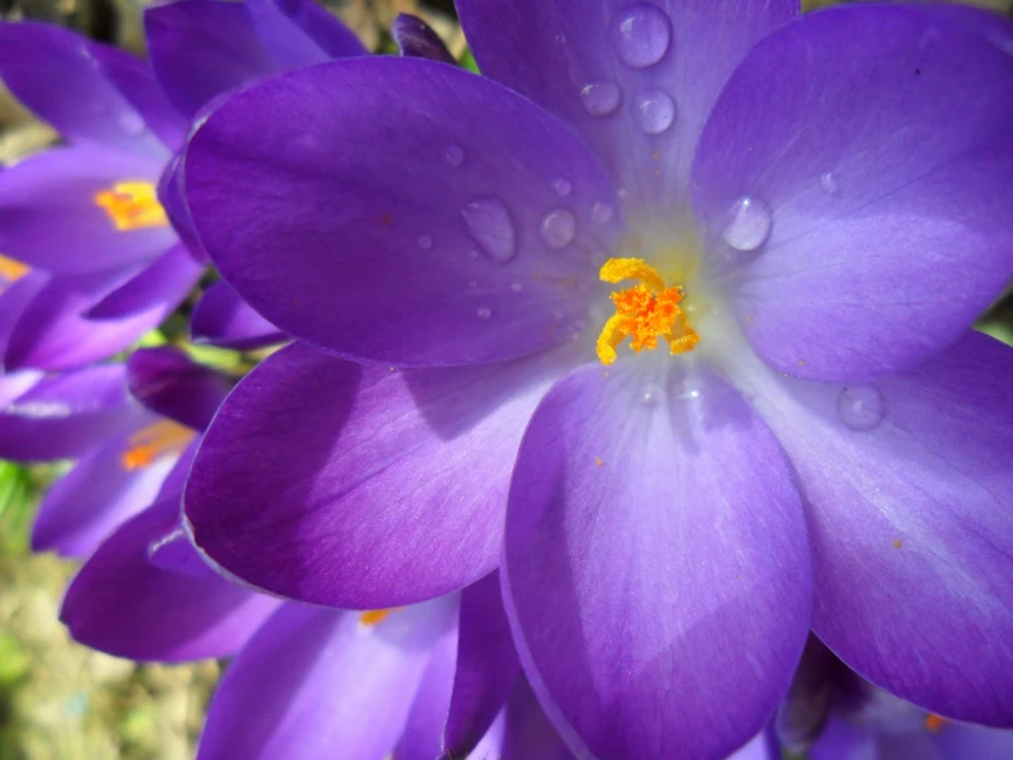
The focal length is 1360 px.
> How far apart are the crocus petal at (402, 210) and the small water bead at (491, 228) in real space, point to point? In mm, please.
8 mm
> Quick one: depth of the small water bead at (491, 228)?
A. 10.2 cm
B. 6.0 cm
A.
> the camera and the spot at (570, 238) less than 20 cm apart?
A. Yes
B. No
A.
